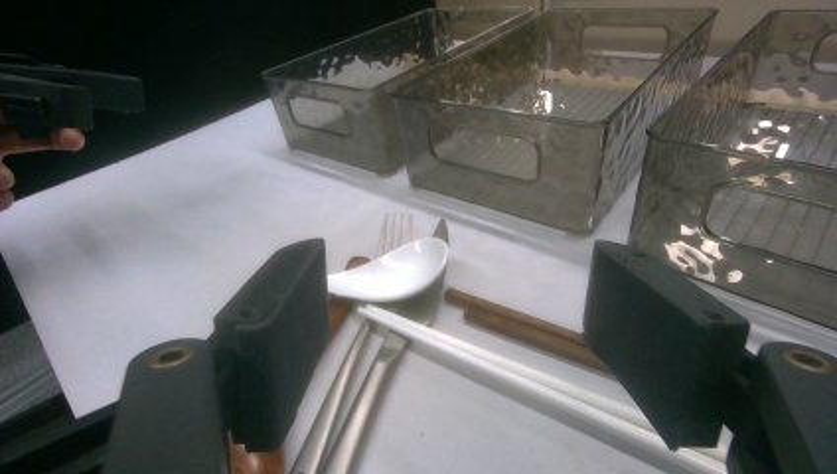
Query: If the picture were rotated 270 degrees clockwise, would the white chopstick at (x=595, y=409) appear above or below the fork at (x=395, y=228)?
1. above 2. below
Result: 1
Query: Were this image turned on its side clockwise, would the fork at (x=395, y=228) be shown below or above the white chopstick at (x=595, y=409)?
1. above 2. below
Result: 1
Query: Suppose a laser rangefinder on the camera measures both. Which reflection returns later, the fork at (x=395, y=228) or the white chopstick at (x=595, y=409)?
1. the white chopstick 2. the fork
Result: 2
Query: Which of the fork at (x=395, y=228) or the white chopstick at (x=595, y=409) could the wrist camera touch with a longer straight move?
1. the fork 2. the white chopstick
Result: 1
